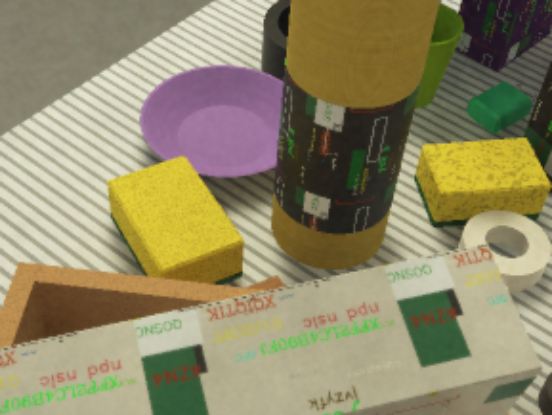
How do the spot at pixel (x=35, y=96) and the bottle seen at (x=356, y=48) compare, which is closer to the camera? The bottle seen at (x=356, y=48).
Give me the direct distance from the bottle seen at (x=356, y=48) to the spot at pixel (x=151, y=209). Roughly 202 millimetres.
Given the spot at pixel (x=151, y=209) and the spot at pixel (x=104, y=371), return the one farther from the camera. The spot at pixel (x=151, y=209).
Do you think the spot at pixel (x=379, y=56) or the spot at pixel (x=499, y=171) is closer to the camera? The spot at pixel (x=379, y=56).
